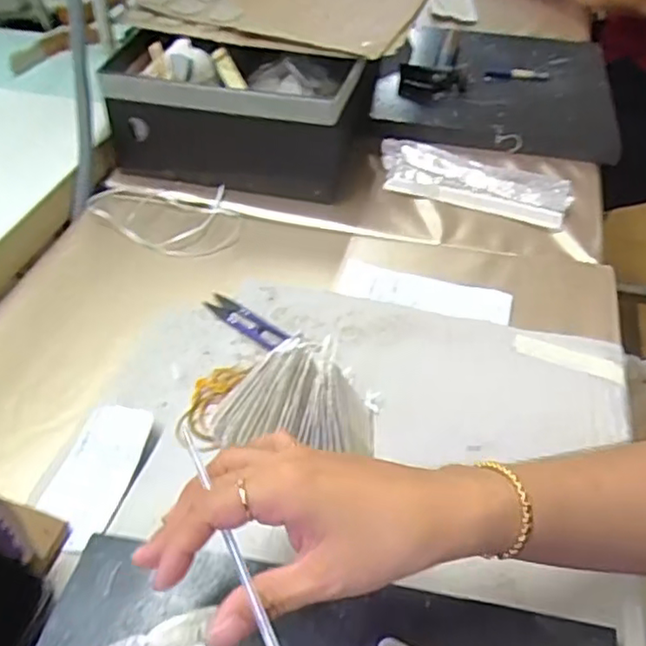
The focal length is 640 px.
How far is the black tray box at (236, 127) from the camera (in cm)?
68.7
